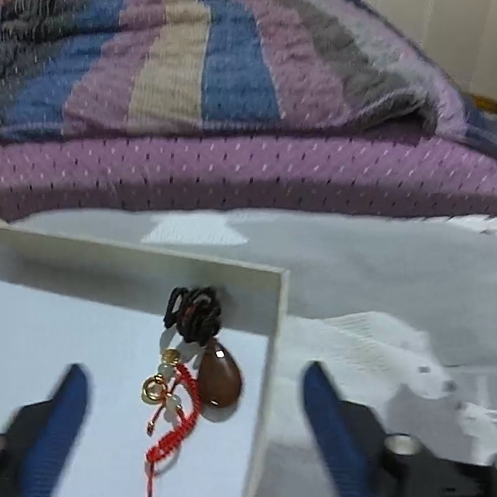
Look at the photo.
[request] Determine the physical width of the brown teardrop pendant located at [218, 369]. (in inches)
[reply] 0.9
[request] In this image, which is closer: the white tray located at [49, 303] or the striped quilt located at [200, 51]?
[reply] white tray
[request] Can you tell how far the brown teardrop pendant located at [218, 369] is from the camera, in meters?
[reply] 0.202
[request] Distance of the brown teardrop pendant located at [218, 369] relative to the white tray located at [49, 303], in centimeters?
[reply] 12.0
